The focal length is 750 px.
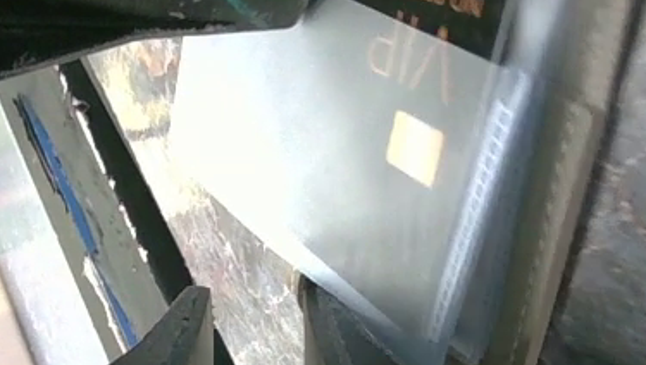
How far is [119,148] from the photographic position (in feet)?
0.970

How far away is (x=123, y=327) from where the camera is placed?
1.061 ft

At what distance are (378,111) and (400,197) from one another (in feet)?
0.049

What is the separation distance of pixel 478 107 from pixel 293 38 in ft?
0.147

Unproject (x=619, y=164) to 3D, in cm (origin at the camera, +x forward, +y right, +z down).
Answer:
(9.8, 3.8, -0.2)

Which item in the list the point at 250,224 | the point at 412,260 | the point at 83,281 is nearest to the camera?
the point at 412,260

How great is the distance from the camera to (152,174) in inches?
9.80

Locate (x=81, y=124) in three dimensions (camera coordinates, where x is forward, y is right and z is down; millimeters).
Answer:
(304, -100, -24)

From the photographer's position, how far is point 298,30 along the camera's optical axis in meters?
0.139

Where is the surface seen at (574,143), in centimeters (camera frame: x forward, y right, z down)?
(10.1, 3.3, -0.5)

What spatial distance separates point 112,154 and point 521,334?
0.215m

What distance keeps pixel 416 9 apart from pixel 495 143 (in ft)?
0.080

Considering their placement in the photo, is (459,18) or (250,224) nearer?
(459,18)

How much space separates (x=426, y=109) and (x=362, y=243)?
0.100ft

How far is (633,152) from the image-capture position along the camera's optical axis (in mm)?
96

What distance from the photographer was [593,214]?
103 millimetres

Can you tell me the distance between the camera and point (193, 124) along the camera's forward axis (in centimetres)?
18.3

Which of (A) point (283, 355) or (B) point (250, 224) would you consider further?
(A) point (283, 355)

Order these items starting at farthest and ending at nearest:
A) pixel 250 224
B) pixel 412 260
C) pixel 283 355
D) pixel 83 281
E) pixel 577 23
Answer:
pixel 83 281, pixel 283 355, pixel 250 224, pixel 412 260, pixel 577 23

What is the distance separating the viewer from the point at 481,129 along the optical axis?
0.110 meters

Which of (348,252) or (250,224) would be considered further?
(250,224)

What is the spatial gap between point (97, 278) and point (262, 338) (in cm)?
15.4

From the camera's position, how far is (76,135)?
31.4cm
